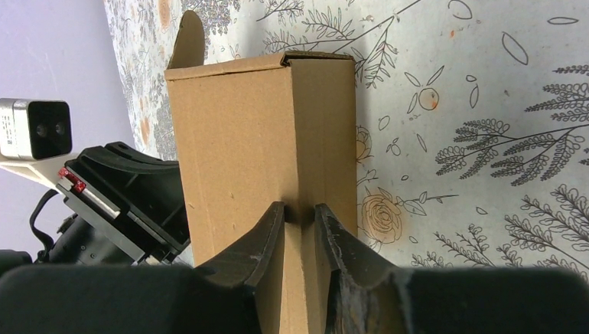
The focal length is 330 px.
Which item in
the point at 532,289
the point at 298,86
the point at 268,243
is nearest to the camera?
the point at 532,289

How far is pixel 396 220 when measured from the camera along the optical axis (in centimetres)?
16.1

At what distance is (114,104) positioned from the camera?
72.3 cm

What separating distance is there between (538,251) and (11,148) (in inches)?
12.26

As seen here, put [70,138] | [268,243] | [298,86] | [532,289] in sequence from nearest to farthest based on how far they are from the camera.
[532,289], [268,243], [298,86], [70,138]

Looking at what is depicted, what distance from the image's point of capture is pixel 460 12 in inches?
4.63

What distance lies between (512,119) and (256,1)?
0.178 m

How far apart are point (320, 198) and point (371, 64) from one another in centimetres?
6.7

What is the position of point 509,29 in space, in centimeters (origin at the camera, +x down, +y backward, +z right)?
(-4.5, -10.6, 7.0)

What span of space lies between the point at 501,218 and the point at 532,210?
0.037 feet

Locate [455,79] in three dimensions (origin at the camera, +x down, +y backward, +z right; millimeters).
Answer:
(-33, -124, 61)

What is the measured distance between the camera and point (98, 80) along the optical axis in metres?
0.708

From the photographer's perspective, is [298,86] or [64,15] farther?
[64,15]

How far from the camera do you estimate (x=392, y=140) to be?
0.153 metres

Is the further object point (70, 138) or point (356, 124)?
point (70, 138)

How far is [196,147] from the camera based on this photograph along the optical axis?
17.7 centimetres

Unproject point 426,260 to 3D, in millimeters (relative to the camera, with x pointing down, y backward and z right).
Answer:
(43, -150, 61)

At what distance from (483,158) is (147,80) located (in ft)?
1.649

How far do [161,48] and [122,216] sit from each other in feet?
0.851

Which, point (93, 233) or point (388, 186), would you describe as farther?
point (93, 233)

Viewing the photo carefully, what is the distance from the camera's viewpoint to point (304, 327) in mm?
157

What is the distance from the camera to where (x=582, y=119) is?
95 mm

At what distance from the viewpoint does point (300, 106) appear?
0.438 ft
